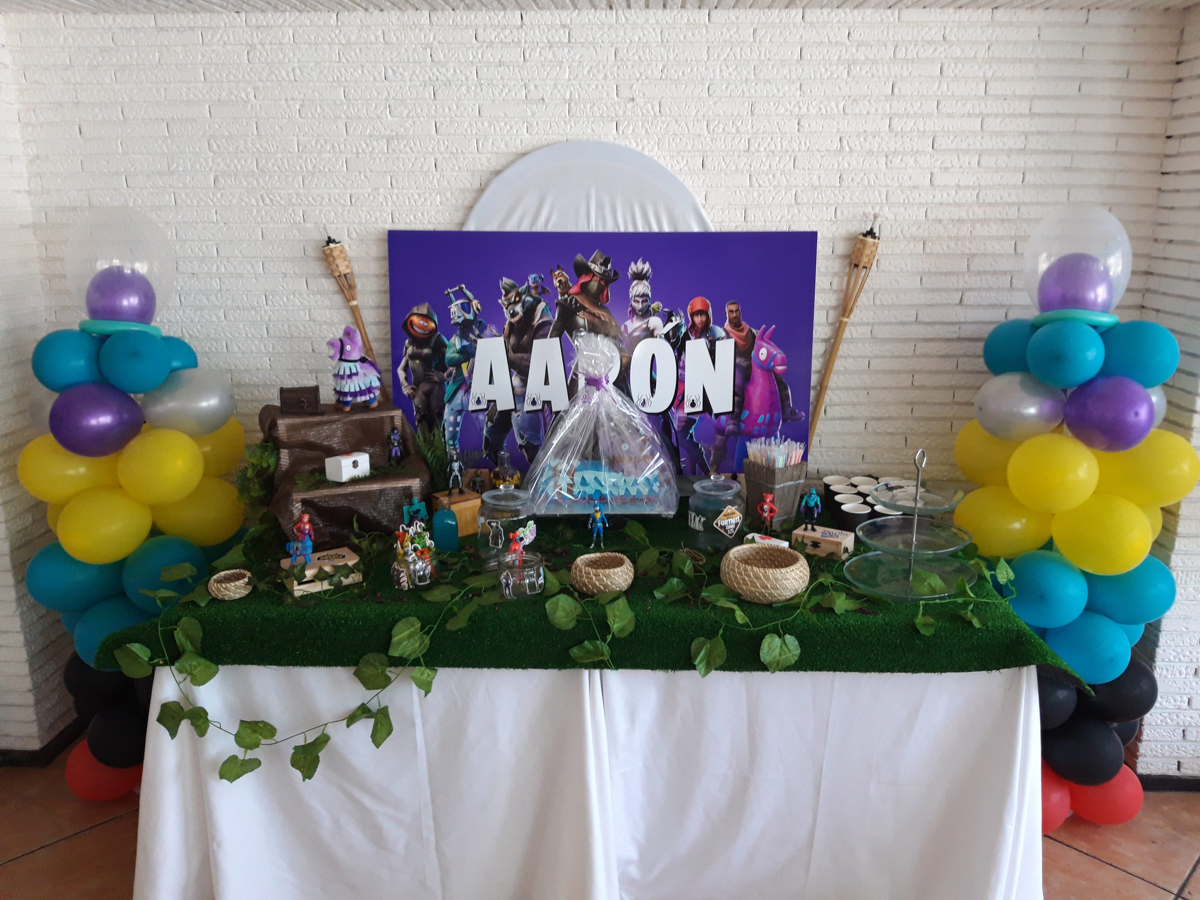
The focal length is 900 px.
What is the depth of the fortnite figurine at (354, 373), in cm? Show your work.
Edge pixels: (348, 325), (359, 402)
True span ≈ 20.3 cm
Span in the image = √((359 - 348)² + (402 - 325)²) = 78 px
Distance = focal length · true span / span in the image = 900 · 20.3 / 78 = 234.2 cm
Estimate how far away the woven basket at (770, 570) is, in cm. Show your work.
Edge pixels: (720, 569), (809, 578)
True span ≈ 18.7 cm
Span in the image = √((809 - 720)² + (578 - 569)²) = 89 px
Distance = focal length · true span / span in the image = 900 · 18.7 / 89 = 189.1 cm
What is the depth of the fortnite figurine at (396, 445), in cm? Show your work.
Edge pixels: (393, 426), (396, 465)
True span ≈ 10.3 cm
Span in the image = √((396 - 393)² + (465 - 426)²) = 39 px
Distance = focal length · true span / span in the image = 900 · 10.3 / 39 = 237.7 cm
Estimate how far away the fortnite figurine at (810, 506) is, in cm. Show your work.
Edge pixels: (813, 487), (813, 530)
True span ≈ 10.2 cm
Span in the image = 530 - 487 = 43 px
Distance = focal length · true span / span in the image = 900 · 10.2 / 43 = 213.5 cm
